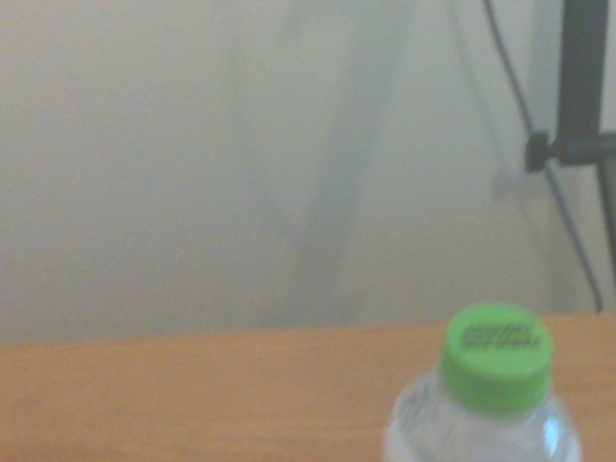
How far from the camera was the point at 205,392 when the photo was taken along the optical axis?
1.539 feet

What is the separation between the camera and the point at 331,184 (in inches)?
31.72

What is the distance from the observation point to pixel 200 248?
843mm

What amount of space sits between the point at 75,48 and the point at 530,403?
1.848ft

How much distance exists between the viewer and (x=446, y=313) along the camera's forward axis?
909 mm

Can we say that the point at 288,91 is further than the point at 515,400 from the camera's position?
Yes

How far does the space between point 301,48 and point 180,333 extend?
342 millimetres

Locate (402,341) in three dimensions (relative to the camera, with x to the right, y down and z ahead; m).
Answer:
(0.054, 0.063, 0.497)

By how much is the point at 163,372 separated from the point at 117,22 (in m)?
0.336

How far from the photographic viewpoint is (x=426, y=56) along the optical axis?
73.2 cm

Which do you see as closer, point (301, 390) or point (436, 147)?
point (301, 390)

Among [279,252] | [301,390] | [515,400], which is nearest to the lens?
[515,400]

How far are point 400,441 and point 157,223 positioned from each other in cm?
58.5

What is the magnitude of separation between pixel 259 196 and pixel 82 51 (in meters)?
0.201

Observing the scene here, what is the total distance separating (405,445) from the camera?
26.5cm

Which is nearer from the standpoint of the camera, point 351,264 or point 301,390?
point 301,390

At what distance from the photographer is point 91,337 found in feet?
2.982

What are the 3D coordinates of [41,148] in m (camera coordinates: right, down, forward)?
(-0.229, -0.071, 0.769)

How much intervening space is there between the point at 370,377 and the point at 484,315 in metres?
0.219

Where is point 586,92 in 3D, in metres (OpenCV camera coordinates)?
(0.193, -0.096, 0.592)

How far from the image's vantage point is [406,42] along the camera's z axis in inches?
28.45

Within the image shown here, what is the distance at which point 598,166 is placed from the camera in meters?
0.610

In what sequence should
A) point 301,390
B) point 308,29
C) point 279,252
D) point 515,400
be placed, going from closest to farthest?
1. point 515,400
2. point 301,390
3. point 308,29
4. point 279,252
